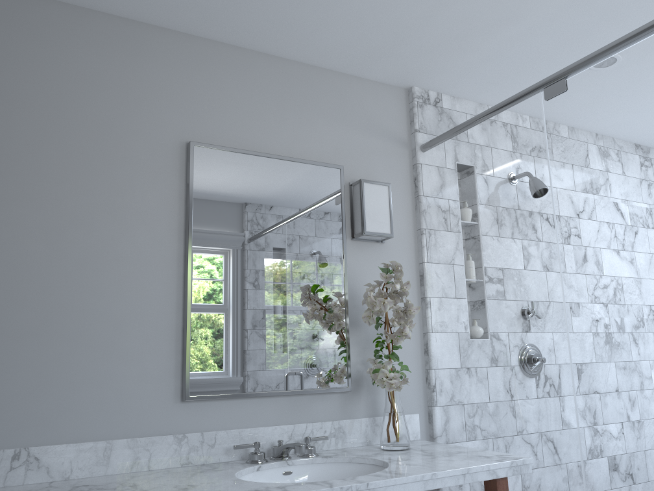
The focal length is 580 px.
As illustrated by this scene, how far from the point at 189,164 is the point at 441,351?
3838 millimetres

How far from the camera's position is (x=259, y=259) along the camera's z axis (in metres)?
2.29

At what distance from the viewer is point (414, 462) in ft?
6.42

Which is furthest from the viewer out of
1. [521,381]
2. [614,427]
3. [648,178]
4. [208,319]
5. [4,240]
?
[648,178]

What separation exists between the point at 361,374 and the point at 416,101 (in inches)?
53.2

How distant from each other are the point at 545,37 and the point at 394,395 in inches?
64.2

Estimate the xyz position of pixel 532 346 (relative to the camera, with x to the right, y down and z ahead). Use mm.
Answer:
(1786, 878, 4997)

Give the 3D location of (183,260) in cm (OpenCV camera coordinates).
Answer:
(-54, 6, 216)

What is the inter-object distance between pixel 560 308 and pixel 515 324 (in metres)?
0.42

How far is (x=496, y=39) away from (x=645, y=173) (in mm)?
4317

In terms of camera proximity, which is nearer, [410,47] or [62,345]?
[62,345]

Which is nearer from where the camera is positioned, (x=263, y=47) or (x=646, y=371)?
(x=263, y=47)

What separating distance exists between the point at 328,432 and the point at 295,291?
576 mm

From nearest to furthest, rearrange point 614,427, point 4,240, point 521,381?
point 4,240 → point 614,427 → point 521,381

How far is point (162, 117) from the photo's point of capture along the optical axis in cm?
223

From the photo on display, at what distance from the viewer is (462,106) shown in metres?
3.00

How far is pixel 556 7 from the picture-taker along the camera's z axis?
7.37 feet

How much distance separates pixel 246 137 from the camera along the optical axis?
94.1 inches

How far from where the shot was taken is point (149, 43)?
2262mm

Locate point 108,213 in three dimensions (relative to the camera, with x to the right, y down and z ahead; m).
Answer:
(-0.78, -0.11, 2.06)

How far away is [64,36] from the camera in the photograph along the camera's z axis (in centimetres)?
211

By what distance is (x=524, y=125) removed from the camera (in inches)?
253

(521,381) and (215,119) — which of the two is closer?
(215,119)
